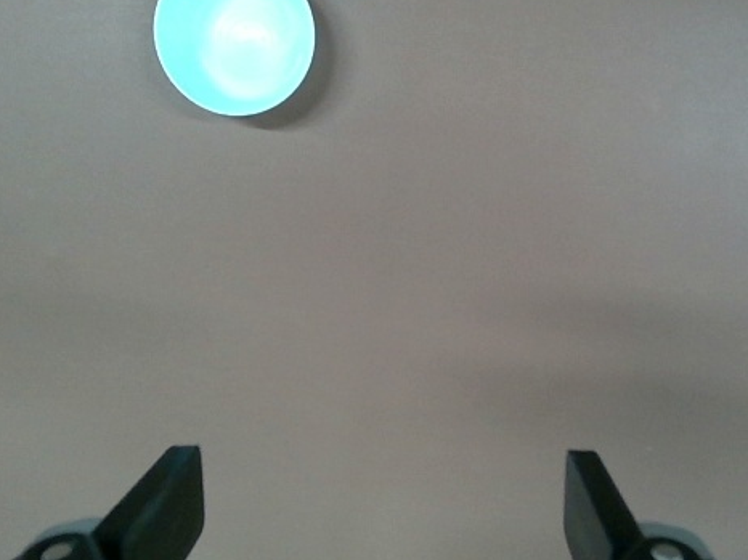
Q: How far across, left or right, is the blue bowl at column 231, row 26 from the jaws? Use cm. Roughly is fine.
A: 15 centimeters left
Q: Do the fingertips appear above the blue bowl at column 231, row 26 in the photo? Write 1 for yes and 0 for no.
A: 0
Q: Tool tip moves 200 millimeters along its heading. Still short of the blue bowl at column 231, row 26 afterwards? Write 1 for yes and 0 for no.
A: 1
